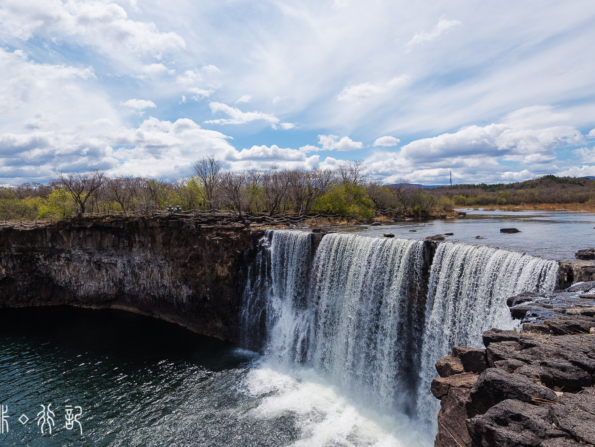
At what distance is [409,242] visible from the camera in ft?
53.7

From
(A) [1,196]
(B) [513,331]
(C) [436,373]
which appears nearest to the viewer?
(B) [513,331]

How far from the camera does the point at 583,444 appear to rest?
3.85 m

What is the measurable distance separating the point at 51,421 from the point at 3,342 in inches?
615

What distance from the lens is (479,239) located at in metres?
21.1

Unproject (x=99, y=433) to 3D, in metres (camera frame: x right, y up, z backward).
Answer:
(-9.55, -10.15, -14.42)

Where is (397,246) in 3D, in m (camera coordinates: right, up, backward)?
(5.63, -1.27, -16.82)

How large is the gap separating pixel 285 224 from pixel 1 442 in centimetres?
2330

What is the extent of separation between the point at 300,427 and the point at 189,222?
19.8 meters

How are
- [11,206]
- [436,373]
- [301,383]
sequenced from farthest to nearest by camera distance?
[11,206] → [301,383] → [436,373]

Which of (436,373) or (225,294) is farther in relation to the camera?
(225,294)

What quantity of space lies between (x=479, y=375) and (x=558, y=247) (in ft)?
50.6

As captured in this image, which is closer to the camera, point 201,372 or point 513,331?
point 513,331

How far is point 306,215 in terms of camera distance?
39.8 meters

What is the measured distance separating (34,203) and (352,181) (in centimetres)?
5291

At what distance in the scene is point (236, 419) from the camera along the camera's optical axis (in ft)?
49.4

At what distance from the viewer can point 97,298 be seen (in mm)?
33722

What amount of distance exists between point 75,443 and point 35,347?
47.9 ft

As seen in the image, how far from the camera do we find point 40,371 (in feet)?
66.2

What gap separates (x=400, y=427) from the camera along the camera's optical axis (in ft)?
46.2

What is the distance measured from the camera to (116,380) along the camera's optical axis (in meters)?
18.8

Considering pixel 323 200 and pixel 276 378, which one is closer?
pixel 276 378

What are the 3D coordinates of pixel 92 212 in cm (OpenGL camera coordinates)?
(-3114, 170, -4529)
